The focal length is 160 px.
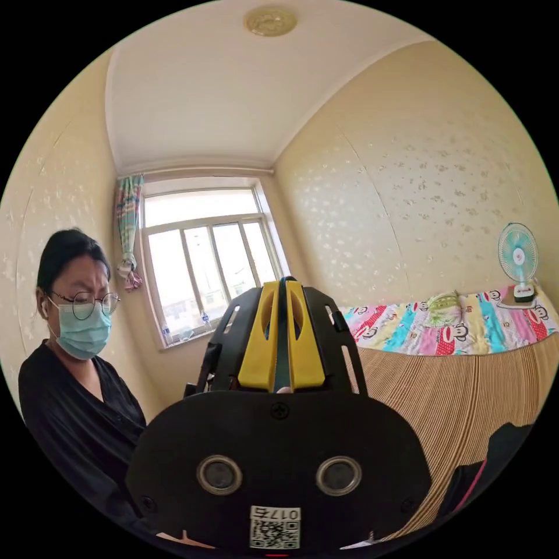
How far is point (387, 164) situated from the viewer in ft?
3.429

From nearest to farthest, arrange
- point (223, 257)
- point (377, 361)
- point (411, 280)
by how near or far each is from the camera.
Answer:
point (377, 361)
point (411, 280)
point (223, 257)

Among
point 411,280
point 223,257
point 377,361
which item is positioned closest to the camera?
point 377,361

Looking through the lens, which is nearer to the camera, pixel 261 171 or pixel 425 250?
pixel 425 250

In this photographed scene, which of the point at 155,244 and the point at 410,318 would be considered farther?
the point at 155,244

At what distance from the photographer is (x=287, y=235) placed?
2346mm

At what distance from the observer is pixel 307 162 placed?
1.762 m

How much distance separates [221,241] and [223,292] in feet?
2.268

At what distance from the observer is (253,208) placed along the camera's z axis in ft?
7.931

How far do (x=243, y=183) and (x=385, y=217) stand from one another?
2.111 m

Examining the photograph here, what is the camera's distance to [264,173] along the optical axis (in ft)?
7.558

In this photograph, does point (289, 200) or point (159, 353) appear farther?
point (289, 200)

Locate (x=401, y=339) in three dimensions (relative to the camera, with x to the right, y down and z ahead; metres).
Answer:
(0.778, 0.342, 0.851)

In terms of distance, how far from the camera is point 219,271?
78.31 inches

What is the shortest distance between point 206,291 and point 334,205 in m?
1.828

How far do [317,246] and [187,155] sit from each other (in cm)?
220.8

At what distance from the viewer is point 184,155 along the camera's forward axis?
157.1 centimetres

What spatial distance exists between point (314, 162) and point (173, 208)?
1.950 m

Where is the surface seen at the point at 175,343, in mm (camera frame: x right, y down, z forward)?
(-1125, 610, 1493)

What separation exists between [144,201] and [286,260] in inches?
87.54

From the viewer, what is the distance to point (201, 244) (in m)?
1.948

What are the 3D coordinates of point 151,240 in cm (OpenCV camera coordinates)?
(-159.4, -57.2, 161.8)

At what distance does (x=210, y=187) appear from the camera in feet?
6.890
